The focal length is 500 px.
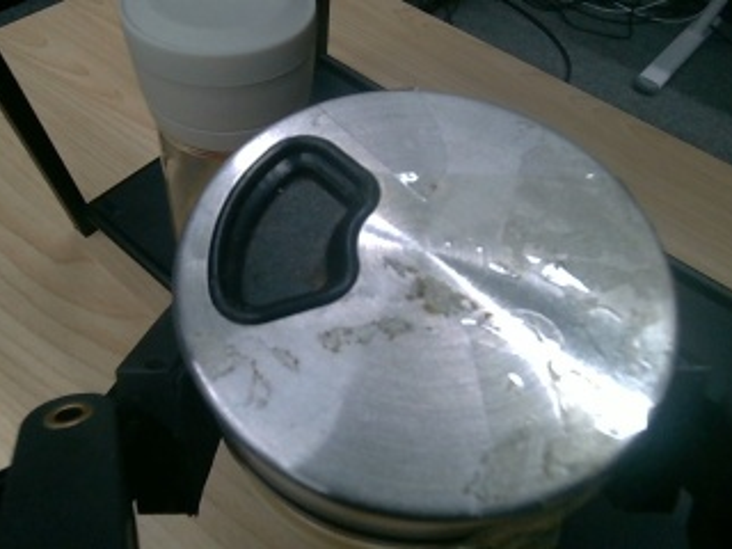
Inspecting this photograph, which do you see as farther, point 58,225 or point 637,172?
point 637,172

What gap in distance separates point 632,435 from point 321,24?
0.302 meters

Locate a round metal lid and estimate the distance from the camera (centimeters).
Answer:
[447, 332], 7.1 centimeters

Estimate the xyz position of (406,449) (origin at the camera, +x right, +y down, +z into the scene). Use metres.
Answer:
(0.005, 0.022, 0.063)

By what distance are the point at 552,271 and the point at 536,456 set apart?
2.8 cm

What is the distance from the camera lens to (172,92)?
128mm

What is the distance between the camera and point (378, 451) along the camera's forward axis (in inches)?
2.45

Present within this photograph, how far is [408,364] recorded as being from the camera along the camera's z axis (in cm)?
6.9

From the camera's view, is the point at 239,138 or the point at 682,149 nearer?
the point at 239,138

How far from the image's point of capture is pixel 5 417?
19.5 cm

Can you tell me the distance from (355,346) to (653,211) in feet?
0.995

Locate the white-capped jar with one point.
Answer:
[218, 67]

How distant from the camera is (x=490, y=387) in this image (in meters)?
0.067

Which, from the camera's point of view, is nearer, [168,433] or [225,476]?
[168,433]

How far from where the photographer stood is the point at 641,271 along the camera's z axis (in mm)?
77

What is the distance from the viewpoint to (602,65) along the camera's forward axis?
5.409 ft

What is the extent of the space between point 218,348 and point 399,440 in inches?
1.10

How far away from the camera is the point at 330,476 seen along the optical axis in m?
0.060

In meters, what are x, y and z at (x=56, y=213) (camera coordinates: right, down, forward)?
(-0.165, -0.032, 0.253)
